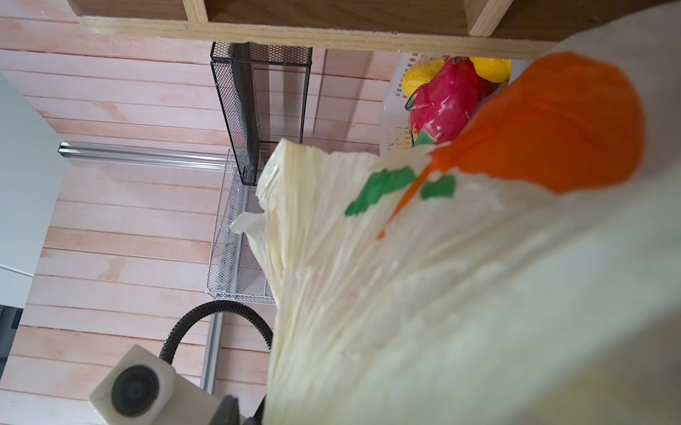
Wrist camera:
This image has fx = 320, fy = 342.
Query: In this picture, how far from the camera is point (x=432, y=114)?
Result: about 43.5cm
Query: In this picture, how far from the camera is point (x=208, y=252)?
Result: about 76.1cm
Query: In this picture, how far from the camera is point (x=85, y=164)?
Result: about 78.3cm
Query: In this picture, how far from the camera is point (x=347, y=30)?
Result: about 17.7cm
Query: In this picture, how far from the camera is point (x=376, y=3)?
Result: about 18.7cm
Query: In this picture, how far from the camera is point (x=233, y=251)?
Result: about 67.0cm
